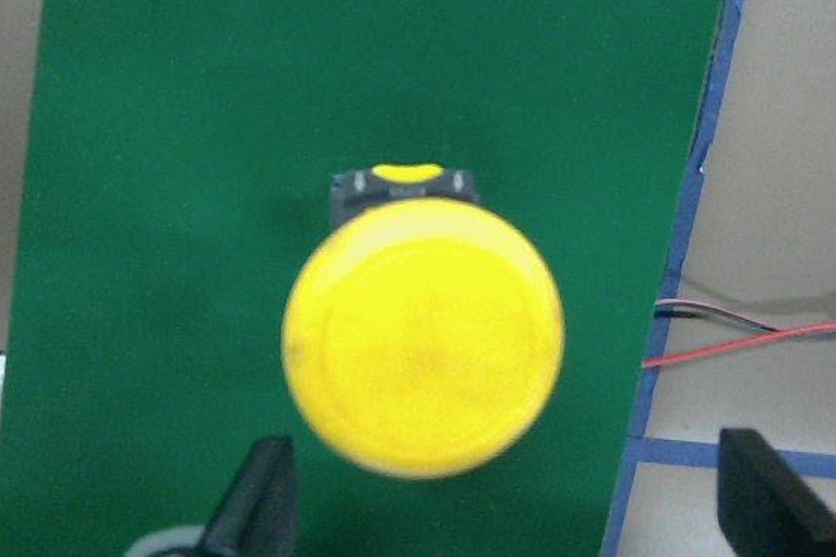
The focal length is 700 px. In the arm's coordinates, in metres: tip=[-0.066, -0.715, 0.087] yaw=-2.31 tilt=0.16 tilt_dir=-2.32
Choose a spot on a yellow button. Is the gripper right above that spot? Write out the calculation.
Yellow button: at (425, 325)
Going straight down, the gripper lands at: (489, 423)
Error right in the image ≈ -0.022 m
Error up in the image ≈ 0.040 m
Image right, in the arm's axes = (cos(yaw), sin(yaw)) = (cos(-2.31), sin(-2.31)) = (-0.674, -0.739)
Image up, in the arm's axes = (-sin(yaw), cos(yaw)) = (0.739, -0.674)
Move = error right * image right + error up * image up = -0.022 * (-0.674, -0.739) + 0.040 * (0.739, -0.674) = (0.044, -0.011) m
New position = tip + move = (-0.066, -0.715) + (0.044, -0.011) = (-0.022, -0.726) m
Distance to move = sqrt(0.044^2 + (-0.011)^2) = 0.045 m
Lined up (within 0.02 m)? 0.045 >= 0.02, so no
